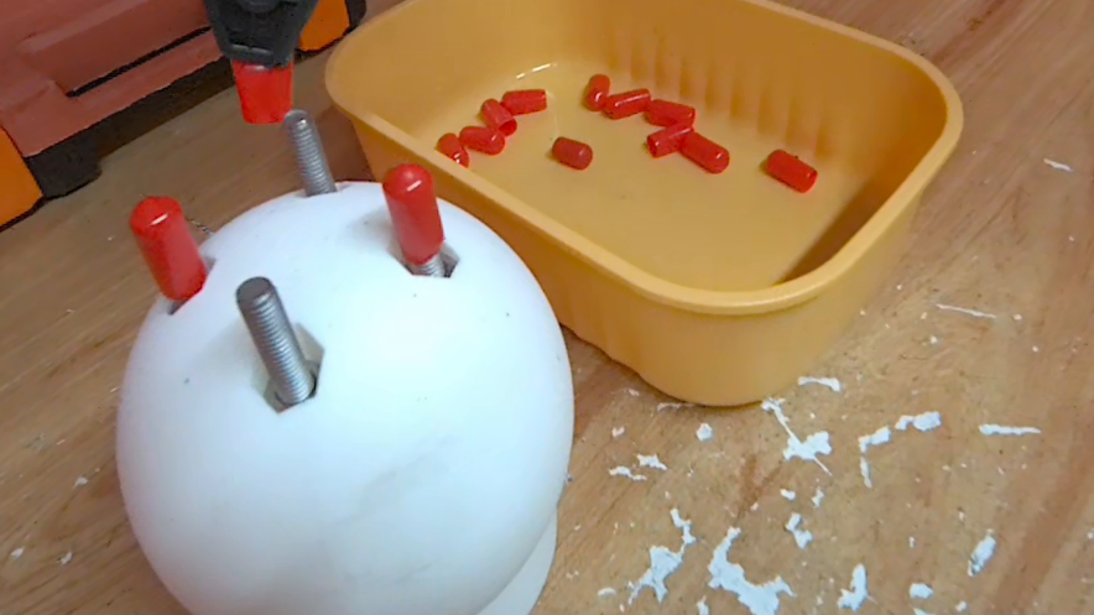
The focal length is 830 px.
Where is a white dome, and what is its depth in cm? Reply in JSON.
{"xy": [338, 451], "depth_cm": 17.4}
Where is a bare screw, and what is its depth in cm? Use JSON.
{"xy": [308, 149], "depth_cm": 20.8}
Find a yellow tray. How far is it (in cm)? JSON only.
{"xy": [712, 338], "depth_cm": 25.8}
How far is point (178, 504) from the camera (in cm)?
18.2
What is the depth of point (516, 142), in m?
0.41
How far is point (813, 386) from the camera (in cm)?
30.0
